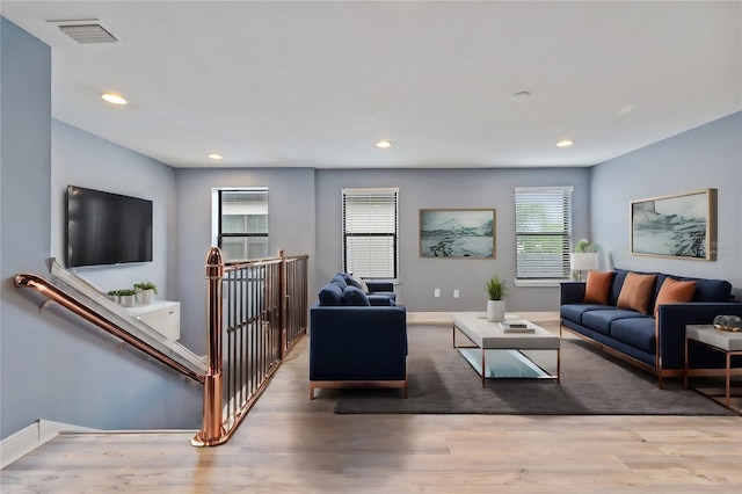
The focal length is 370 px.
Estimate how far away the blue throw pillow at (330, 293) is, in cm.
306.7
